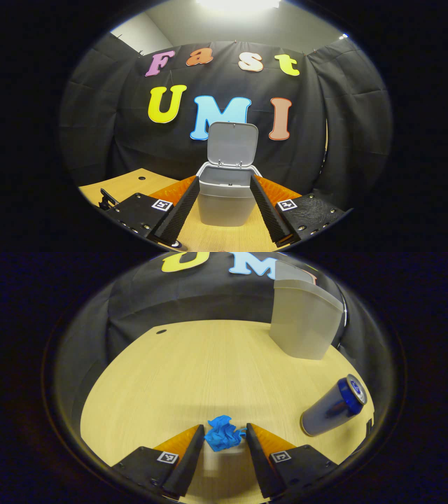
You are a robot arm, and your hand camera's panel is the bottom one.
Ranking the pale wooden counter seen at <195, 367> and point <266, 449> by depth, the farther comes out as the pale wooden counter seen at <195, 367>.
The camera is separated from the grey garbage bin seen at <303, 328> by 0.209 metres.
Along the camera's viewing axis, point <230, 331> is 0.409 metres out.
The distance between the lens and point <258, 453> is 0.073 metres.
